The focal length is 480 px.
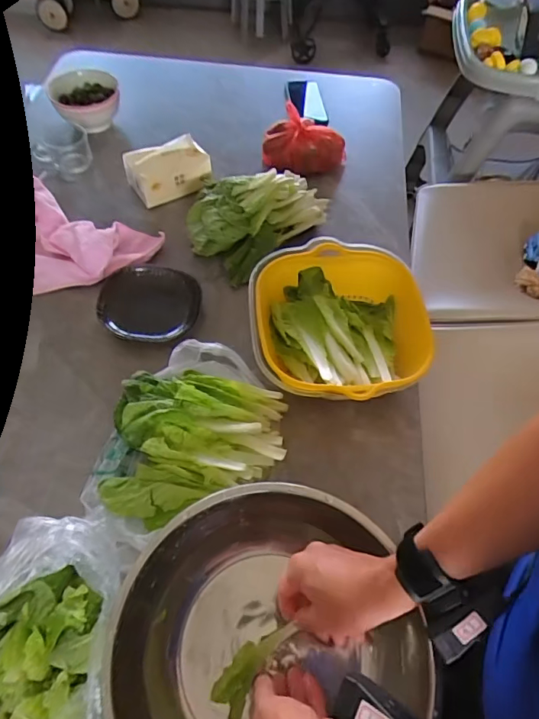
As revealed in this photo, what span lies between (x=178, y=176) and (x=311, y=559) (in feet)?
2.168

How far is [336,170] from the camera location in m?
0.930

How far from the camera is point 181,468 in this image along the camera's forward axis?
56.8cm

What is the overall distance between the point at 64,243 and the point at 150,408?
316 millimetres

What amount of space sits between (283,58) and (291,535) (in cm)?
259.1

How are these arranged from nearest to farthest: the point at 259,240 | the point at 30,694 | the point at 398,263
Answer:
the point at 30,694 → the point at 398,263 → the point at 259,240

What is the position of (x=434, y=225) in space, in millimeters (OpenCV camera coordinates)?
(481, -392, 1401)

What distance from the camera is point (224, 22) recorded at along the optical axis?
2406mm

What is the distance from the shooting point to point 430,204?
1.374m

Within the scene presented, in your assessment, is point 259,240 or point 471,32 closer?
point 259,240

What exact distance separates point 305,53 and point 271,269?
2212 millimetres

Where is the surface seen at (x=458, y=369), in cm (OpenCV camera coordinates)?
(42.2, 2.3, 107.1)

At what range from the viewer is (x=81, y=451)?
2.052 feet

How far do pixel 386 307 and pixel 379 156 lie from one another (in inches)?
17.06

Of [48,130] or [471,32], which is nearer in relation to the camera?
[48,130]

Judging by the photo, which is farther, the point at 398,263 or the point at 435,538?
the point at 398,263

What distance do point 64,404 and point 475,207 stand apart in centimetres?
121.0

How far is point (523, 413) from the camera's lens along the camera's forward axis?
3.327 feet

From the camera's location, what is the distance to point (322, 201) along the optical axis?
2.751ft

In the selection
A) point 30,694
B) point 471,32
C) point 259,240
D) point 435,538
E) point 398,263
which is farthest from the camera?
point 471,32

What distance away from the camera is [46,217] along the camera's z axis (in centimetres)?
74.7

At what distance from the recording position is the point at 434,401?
105.6 centimetres

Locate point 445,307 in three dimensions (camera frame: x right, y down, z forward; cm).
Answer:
(40.9, -12.2, 111.4)
